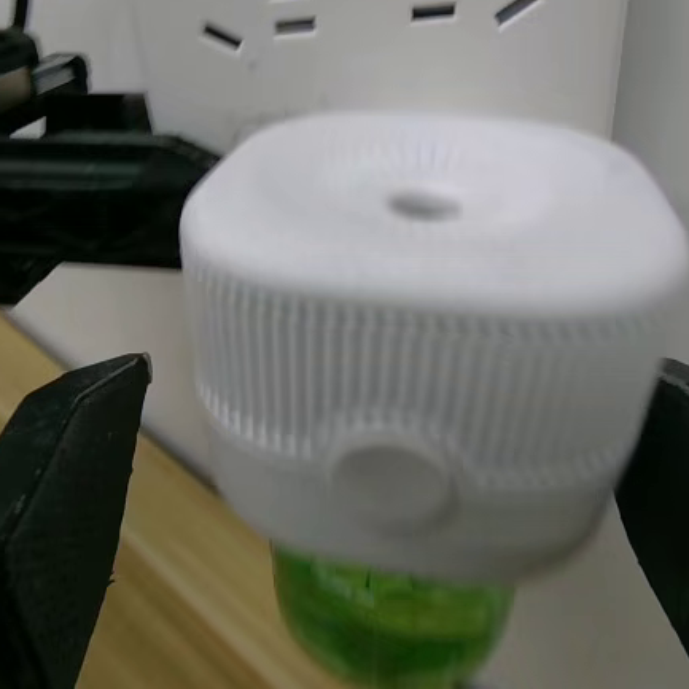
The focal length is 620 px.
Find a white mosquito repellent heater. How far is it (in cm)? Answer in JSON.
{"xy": [428, 298], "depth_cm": 6.1}
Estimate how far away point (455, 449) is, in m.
0.068
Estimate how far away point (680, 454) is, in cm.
7.2
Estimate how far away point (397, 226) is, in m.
0.073
